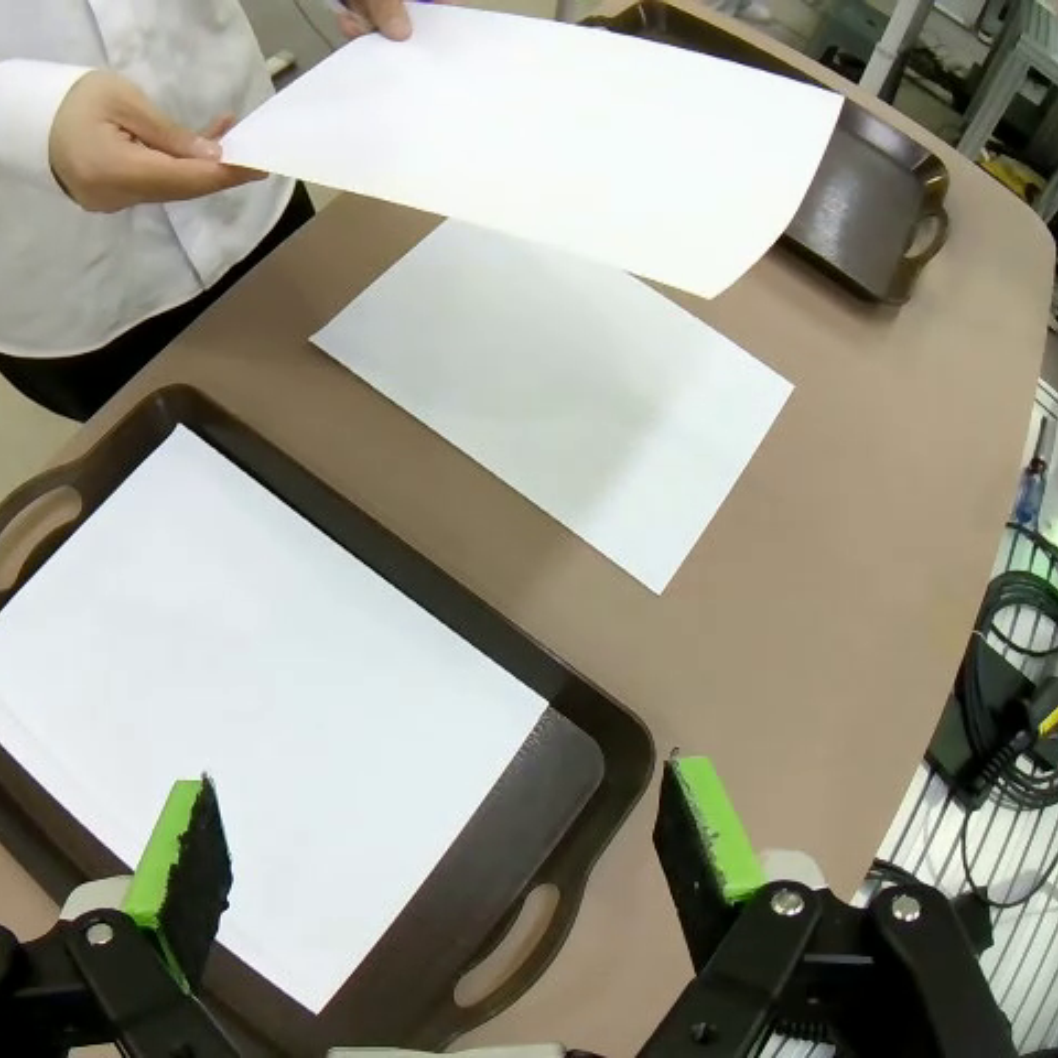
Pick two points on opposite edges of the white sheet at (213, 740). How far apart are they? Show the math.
True size ≈ 22.6 cm
Opposite edges: (123, 858), (353, 560)
Size in the image = √((353 − 123)² + (858 − 560)²) = 376 px
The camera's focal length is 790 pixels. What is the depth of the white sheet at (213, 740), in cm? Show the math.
Depth = focal length × true size / size in the image = 790 × 22.6 / 376 = 47.5 cm
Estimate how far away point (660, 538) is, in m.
0.498
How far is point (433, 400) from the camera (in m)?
0.528
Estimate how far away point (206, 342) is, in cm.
54.2
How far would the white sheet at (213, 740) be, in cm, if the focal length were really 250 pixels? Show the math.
Depth = focal length × true size / size in the image = 250 × 22.6 / 376 = 15.0 cm
